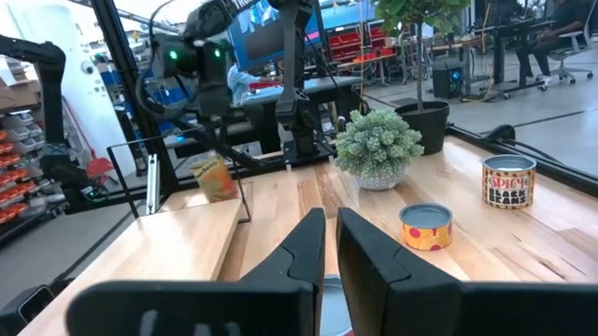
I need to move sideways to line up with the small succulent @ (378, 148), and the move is 11 centimetres right.
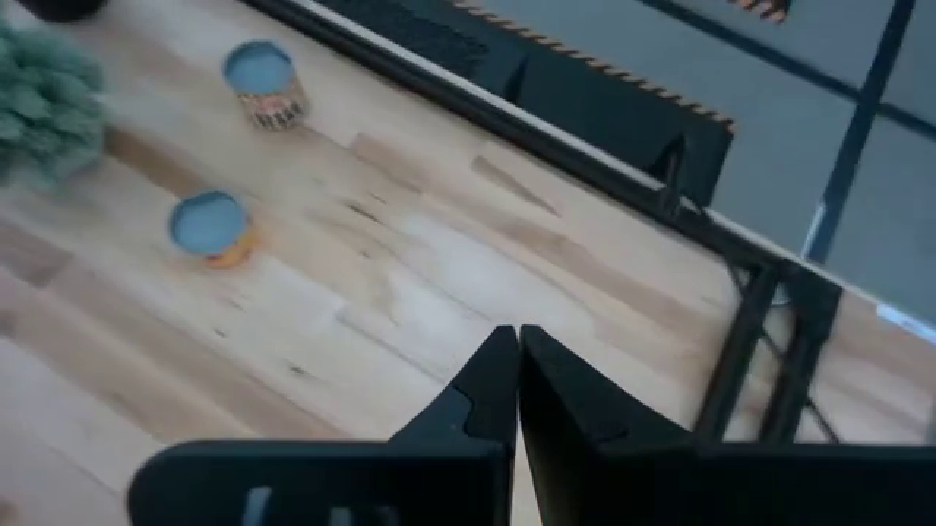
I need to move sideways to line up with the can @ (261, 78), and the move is 21 centimetres left.
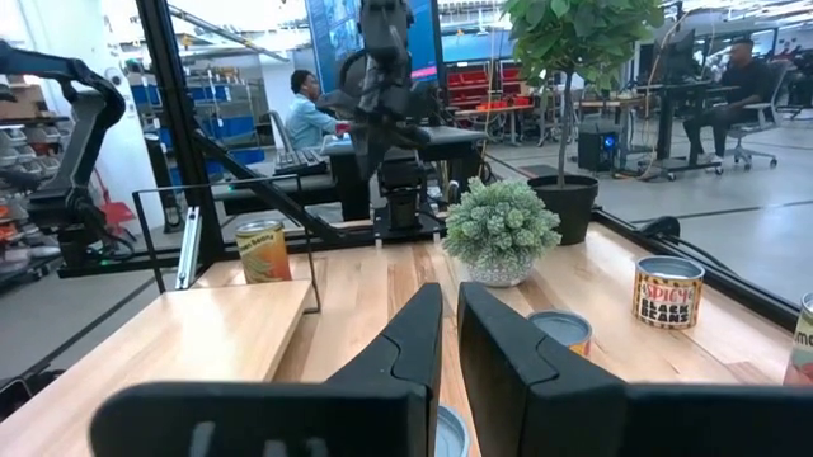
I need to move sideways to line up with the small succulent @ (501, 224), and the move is 10 centimetres right.
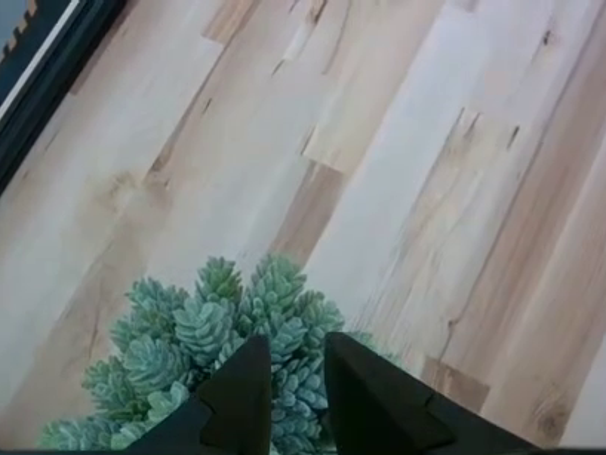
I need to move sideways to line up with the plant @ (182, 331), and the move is 4 centimetres left.
